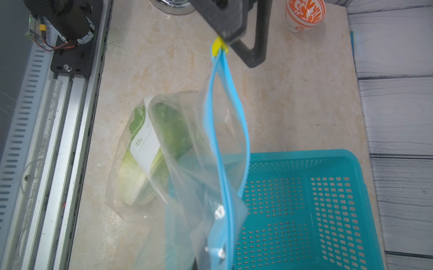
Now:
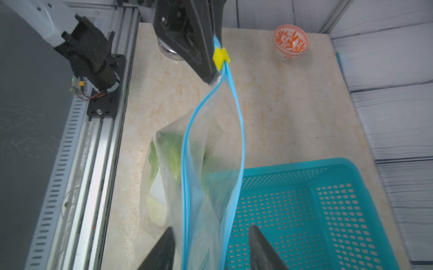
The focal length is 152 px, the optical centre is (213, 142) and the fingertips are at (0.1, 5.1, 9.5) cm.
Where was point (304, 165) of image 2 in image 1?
[304, 154]
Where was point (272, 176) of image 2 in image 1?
[268, 164]
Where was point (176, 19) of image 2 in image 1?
out of view
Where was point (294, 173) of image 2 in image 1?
[292, 162]
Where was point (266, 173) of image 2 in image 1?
[263, 160]
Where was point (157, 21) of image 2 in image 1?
out of view
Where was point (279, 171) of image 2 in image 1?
[276, 159]
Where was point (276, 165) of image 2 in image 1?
[274, 152]
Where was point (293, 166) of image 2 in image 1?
[292, 154]
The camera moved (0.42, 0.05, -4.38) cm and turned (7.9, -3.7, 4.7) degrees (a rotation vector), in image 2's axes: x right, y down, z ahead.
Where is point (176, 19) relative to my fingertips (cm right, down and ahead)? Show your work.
Same point in image 1: out of view, so can't triangulate
Depth by eye ≈ 13.7 cm
Right of the camera ≈ -3.4 cm
Down from the camera ≈ -10.4 cm
From the fingertips = (right, down, depth) - fingertips = (-3.4, -10.4, 13.7) - (0.1, 5.1, 9.5) = (-3.5, -15.5, 4.2) cm
Would closing now pinch that exact spot? no
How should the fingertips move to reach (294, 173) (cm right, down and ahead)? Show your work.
Same point in image 1: (292, 162)
Lens distortion: small
With the camera's turn undone = (292, 162) rotated by (-7.9, 3.7, -4.7) degrees = (310, 178)
Shift in x = 310 - 294 = 16 px
Pixels from centre = 310 - 213 = 97 px
Depth = (focal length * move right - pixels from centre * move ahead) / shift = (152 * 0.42 - 97 * (-4.38)) / 16 = (63.84 - (-424.86)) / 16 = 488.7 / 16 = 30.5 cm
Right of the camera ≈ 16.3 cm
Down from the camera ≈ 5.9 cm
From the fingertips = (right, down, depth) - fingertips = (16.3, 5.9, 30.5) - (0.1, 5.1, 9.5) = (16.2, 0.8, 21.0) cm
Would closing now pinch that exact spot? no
